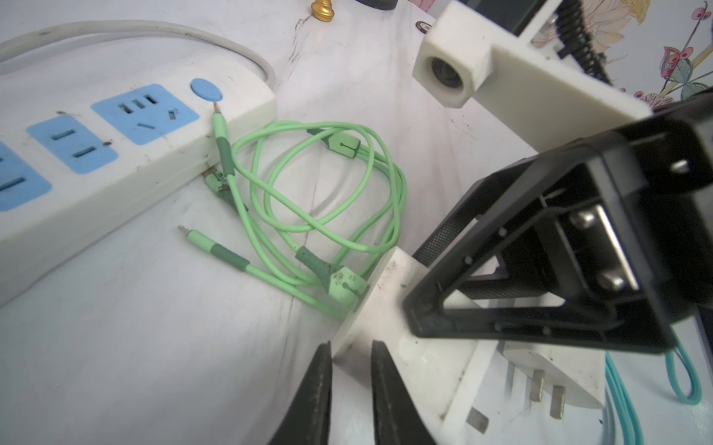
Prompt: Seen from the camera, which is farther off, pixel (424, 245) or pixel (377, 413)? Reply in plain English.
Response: Pixel (424, 245), I'd say.

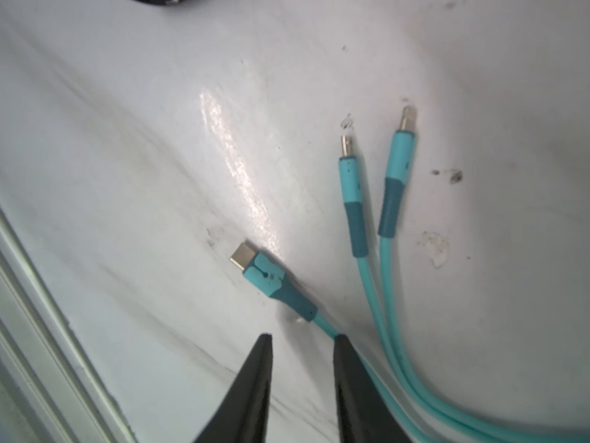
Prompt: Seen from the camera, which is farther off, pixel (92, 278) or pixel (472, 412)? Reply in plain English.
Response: Pixel (92, 278), I'd say.

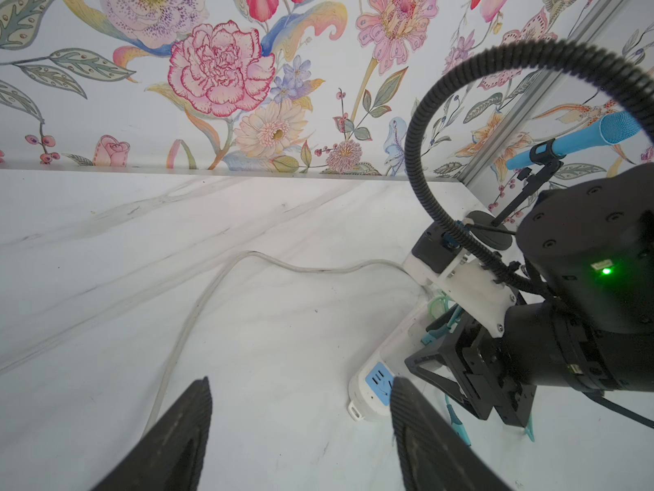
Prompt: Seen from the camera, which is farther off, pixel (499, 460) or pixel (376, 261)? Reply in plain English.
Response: Pixel (376, 261), I'd say.

